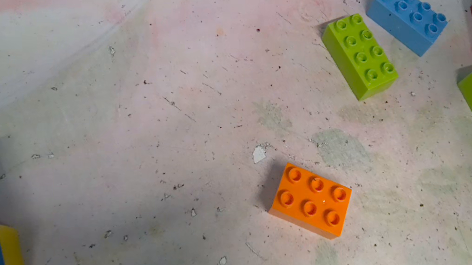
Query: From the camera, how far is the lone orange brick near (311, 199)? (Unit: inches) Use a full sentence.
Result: The range from the camera to the lone orange brick near (311, 199) is 8.0in.
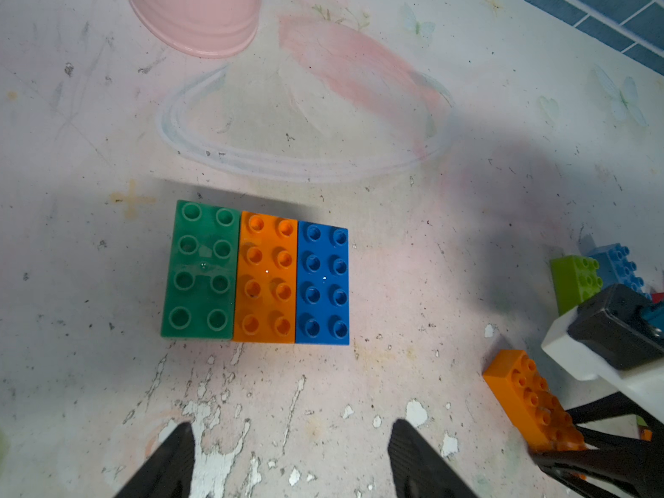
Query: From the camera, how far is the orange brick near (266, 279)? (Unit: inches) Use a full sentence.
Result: The range from the camera to the orange brick near (266, 279) is 5.9in.
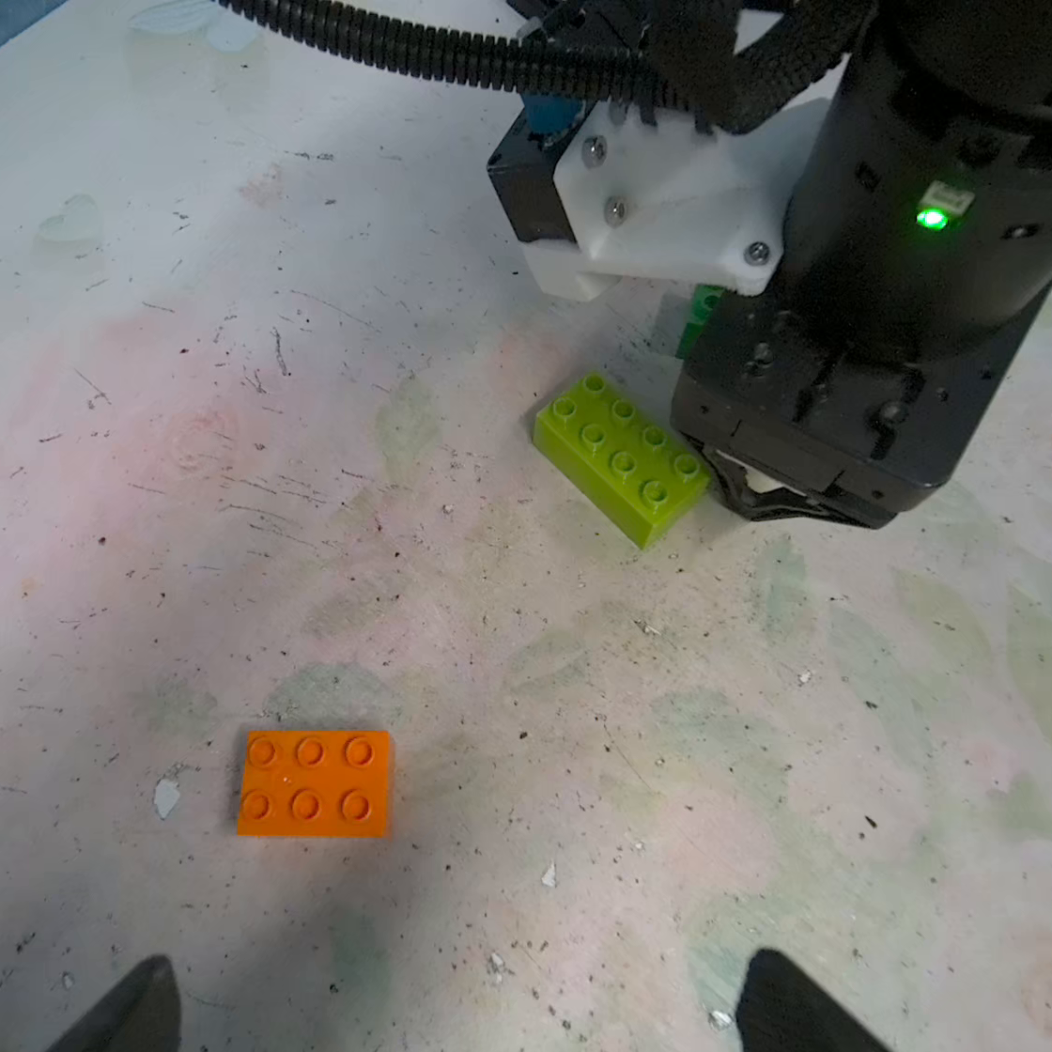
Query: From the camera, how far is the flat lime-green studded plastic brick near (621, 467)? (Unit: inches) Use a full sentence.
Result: The range from the camera to the flat lime-green studded plastic brick near (621, 467) is 9.2in.
